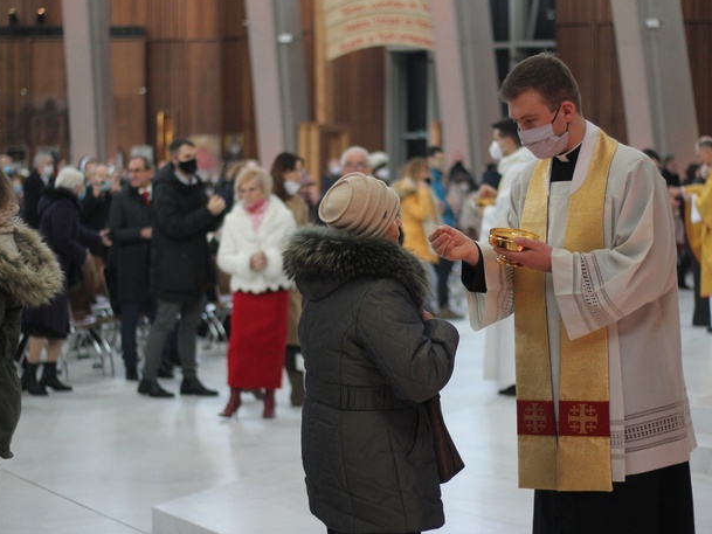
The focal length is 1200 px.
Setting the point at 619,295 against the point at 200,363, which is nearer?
the point at 619,295

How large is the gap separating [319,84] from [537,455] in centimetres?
1359

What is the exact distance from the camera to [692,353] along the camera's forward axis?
8966 millimetres

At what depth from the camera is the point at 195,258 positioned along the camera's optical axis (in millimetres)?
8429

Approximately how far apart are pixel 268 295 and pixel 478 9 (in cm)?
853

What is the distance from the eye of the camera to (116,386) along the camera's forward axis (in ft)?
29.8

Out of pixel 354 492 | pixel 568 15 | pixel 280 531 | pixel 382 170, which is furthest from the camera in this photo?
pixel 568 15

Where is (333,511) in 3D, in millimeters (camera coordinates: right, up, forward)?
(-60, -659, 3253)

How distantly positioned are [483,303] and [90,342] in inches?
323

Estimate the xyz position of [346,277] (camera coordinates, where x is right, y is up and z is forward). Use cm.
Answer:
(-3, -3, 323)

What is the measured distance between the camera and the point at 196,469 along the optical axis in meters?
6.53

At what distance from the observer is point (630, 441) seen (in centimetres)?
335

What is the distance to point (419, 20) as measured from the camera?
15154 mm

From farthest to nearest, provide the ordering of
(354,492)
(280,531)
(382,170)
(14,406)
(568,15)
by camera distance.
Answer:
(568,15) > (382,170) > (280,531) > (14,406) > (354,492)

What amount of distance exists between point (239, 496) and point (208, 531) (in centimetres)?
58

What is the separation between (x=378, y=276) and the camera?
324 cm

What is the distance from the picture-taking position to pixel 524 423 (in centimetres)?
352

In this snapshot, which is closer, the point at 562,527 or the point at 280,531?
the point at 562,527

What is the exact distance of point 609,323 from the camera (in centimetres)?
330

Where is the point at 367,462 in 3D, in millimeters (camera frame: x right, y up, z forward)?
(31, -516, 3188)

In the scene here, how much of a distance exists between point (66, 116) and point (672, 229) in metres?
19.8

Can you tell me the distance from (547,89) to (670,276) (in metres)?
0.62

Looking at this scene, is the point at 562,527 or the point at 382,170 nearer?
the point at 562,527
